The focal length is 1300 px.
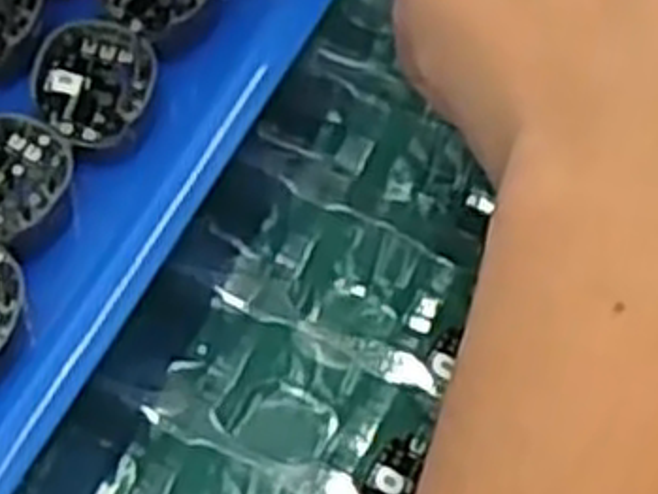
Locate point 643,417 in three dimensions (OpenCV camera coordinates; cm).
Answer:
(4.7, 2.6, 19.4)

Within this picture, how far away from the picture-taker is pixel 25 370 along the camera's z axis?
0.252 metres

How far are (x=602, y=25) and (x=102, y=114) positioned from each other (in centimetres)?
10.7

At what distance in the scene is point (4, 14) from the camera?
286 mm

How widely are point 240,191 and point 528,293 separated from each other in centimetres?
11.6

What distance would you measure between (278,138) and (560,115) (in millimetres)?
112

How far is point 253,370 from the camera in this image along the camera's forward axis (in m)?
0.290

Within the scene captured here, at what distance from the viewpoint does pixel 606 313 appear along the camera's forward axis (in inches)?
7.89

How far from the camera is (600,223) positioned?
20.7 cm

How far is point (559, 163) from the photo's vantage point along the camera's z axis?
0.708 ft

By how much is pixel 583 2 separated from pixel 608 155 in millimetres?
36

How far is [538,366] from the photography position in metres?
0.199

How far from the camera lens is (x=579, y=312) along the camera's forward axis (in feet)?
0.660

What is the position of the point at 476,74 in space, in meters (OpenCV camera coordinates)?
(0.027, -0.031, 0.239)

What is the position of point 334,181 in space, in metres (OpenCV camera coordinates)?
(0.001, -0.015, 0.303)

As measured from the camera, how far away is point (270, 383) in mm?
288

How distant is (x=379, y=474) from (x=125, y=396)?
0.193ft

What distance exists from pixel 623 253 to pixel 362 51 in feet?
0.486
